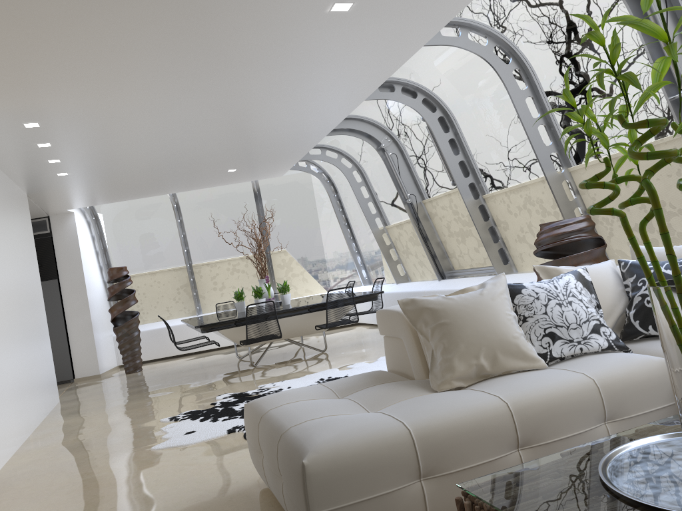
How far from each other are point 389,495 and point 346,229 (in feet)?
31.3

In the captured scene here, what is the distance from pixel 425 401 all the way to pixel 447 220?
19.1 ft

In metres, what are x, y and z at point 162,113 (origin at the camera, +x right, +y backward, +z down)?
(-1.72, -5.67, -1.37)

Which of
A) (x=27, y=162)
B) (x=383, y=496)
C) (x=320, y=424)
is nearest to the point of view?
(x=383, y=496)

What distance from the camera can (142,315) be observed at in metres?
11.7

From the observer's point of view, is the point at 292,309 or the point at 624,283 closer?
the point at 624,283

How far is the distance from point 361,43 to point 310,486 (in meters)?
3.66

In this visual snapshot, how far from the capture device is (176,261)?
1155 centimetres

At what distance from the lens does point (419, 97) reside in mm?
7100

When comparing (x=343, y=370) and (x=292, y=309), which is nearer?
(x=343, y=370)

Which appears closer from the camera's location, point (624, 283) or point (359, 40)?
point (624, 283)

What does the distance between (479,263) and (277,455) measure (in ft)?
19.3

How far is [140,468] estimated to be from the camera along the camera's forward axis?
4120 millimetres

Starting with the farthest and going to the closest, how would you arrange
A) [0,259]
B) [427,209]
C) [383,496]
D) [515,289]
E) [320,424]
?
[427,209] > [0,259] > [515,289] > [320,424] > [383,496]

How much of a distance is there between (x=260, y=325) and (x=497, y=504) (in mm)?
6213

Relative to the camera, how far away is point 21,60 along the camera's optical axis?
403 centimetres

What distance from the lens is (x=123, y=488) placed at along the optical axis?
3.73m

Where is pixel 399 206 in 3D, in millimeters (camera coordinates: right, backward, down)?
(946, -9476, -785)

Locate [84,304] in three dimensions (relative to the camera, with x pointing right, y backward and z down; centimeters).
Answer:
(-444, -1022, 85)

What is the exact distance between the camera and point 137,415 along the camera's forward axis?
6.10 meters

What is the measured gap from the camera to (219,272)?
11.6 meters

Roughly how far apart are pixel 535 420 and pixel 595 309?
0.95 meters

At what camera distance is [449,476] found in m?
2.33
